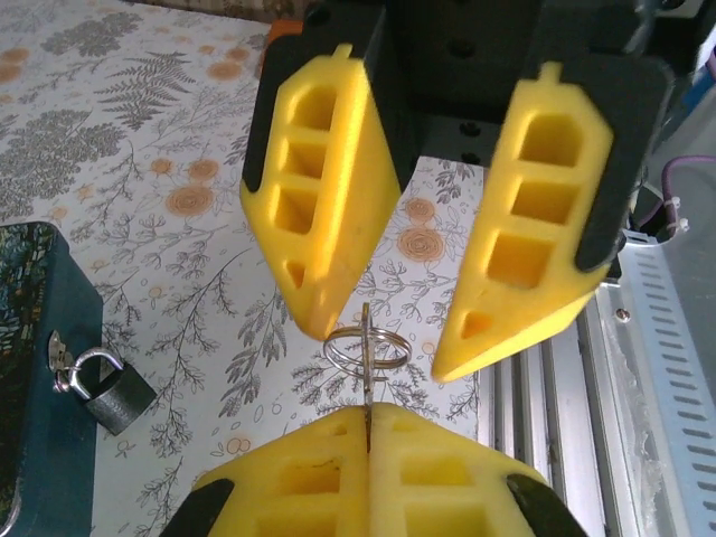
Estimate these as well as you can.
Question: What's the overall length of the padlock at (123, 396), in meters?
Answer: 0.049 meters.

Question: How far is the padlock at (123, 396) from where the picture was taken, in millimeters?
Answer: 249 millimeters.

